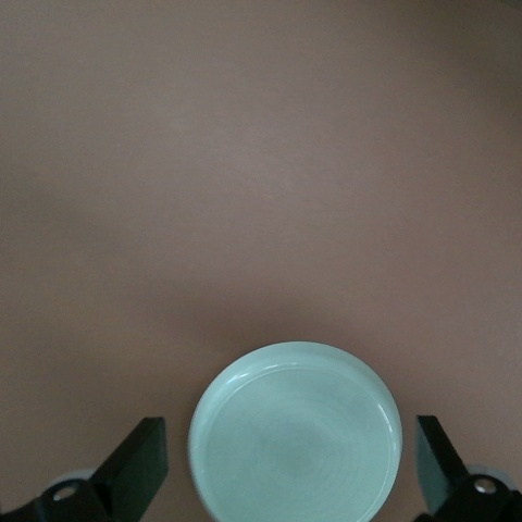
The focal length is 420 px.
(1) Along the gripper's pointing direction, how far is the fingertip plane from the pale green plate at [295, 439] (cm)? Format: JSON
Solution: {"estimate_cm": 17.5}
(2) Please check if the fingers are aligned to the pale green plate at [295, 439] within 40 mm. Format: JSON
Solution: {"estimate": false}
